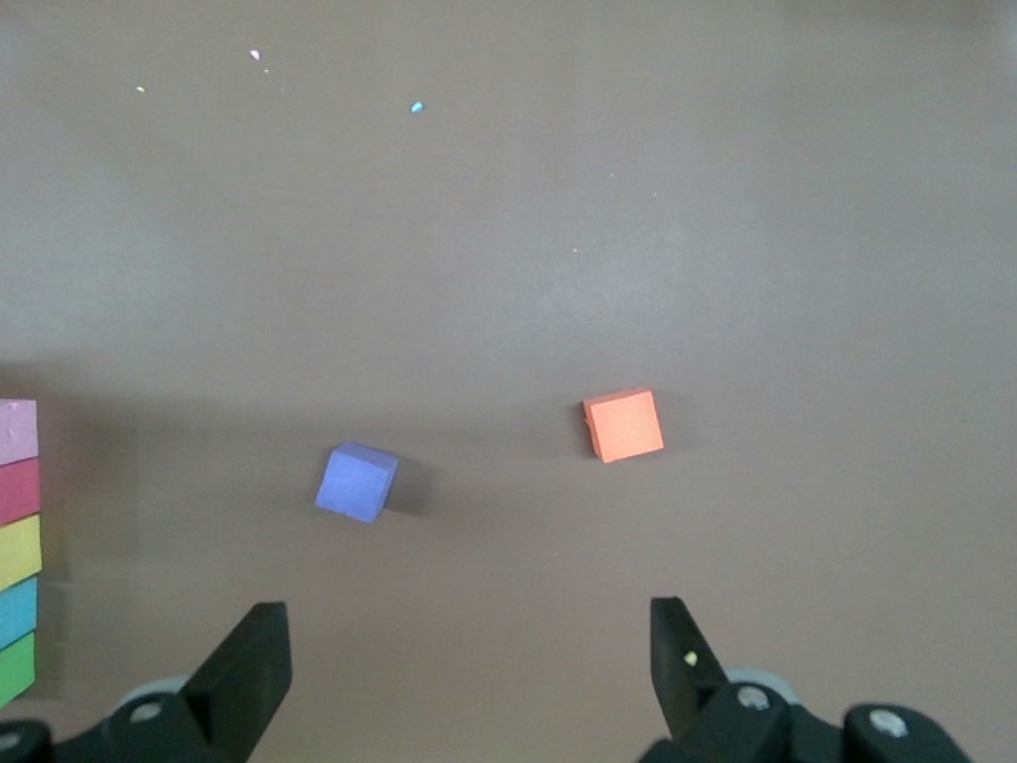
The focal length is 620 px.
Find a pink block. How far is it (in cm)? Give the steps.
Location: (19, 477)
Opposite edges: (20, 461), (20, 518)
Apparent size = 518 - 461 = 57 px
Real size: about 6.1 cm
Depth = focal length * real size / apparent size = 620 * 6.1 / 57 = 66.4 cm
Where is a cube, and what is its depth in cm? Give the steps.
Location: (358, 472)
Opposite edges: (327, 471), (388, 492)
Apparent size = sqrt((388 - 327)^2 + (492 - 471)^2) = 65 px
Real size: about 6.5 cm
Depth = focal length * real size / apparent size = 620 * 6.5 / 65 = 62.0 cm
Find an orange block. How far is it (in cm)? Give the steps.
Location: (623, 422)
Opposite edges: (591, 432), (657, 416)
Apparent size = sqrt((657 - 591)^2 + (432 - 416)^2) = 68 px
Real size: about 6.7 cm
Depth = focal length * real size / apparent size = 620 * 6.7 / 68 = 61.1 cm
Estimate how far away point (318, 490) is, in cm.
66.9
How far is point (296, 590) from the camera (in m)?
0.679
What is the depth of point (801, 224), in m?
0.644
